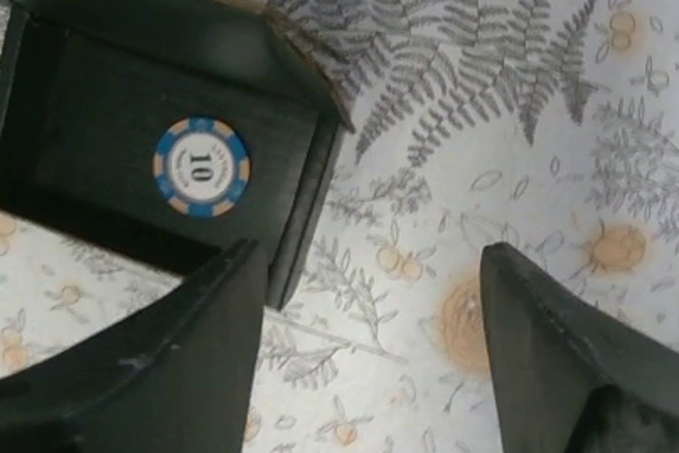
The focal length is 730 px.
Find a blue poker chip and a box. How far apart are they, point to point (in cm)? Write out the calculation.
Blue poker chip: pixel (203, 157), depth ≈ 29.1 cm
Box: pixel (167, 120), depth ≈ 29.4 cm
Difference in the image plane ≈ 2.1 cm
Depth difference = 29.4 - 29.1 = 0.3 cm
Distance = sqrt(difference in the image plane^2 + depth difference^2) = sqrt(2.1^2 + 0.3^2) = 2.1 cm
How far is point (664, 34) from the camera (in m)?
0.264
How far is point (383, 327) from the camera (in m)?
0.294
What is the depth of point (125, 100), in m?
0.296
